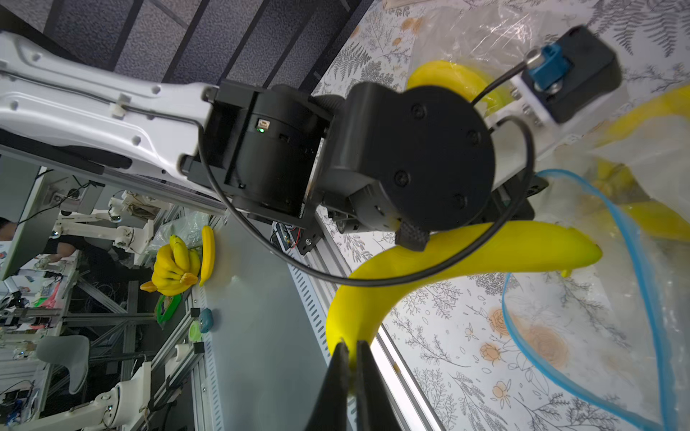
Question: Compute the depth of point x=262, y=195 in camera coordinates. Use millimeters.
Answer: 149 mm

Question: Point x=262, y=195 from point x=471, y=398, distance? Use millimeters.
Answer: 331 mm

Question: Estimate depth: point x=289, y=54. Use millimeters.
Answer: 648 mm

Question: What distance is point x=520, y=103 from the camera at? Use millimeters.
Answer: 151 mm

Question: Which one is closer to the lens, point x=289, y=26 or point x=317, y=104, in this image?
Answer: Point x=317, y=104

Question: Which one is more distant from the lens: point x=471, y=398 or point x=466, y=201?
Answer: Point x=471, y=398

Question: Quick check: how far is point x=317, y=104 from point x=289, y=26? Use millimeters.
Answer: 595 mm

